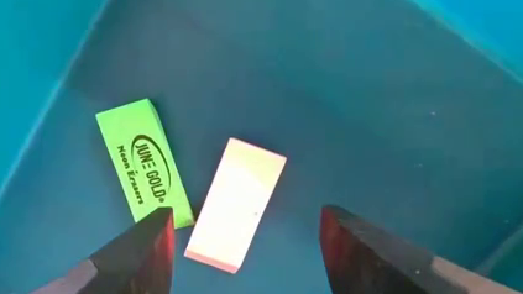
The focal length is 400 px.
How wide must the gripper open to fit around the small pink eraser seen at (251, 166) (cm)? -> 2.1 centimetres
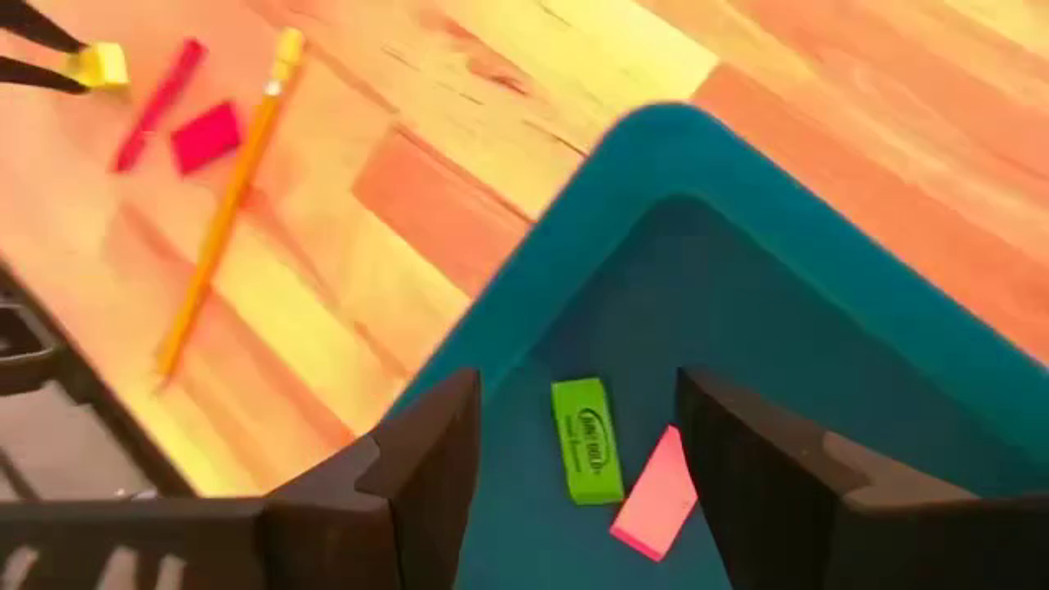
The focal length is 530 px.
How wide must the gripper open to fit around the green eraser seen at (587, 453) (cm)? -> 2.1 centimetres
